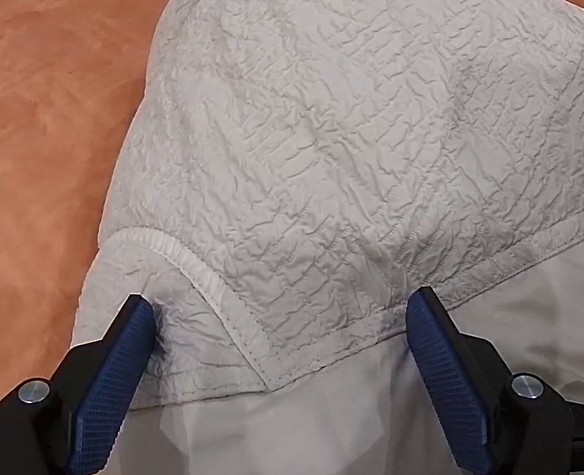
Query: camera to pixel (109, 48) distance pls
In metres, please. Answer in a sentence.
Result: The camera sees pixel (109, 48) at a depth of 0.383m.
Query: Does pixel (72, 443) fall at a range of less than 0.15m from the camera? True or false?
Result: True.
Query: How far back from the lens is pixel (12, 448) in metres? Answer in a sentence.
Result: From the look of it, pixel (12, 448) is 0.061m from the camera.
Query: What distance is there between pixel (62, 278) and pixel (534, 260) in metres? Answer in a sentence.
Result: The vector from pixel (62, 278) to pixel (534, 260) has a length of 0.250m.
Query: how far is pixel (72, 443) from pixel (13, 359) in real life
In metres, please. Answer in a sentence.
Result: The vector from pixel (13, 359) to pixel (72, 443) has a length of 0.186m.
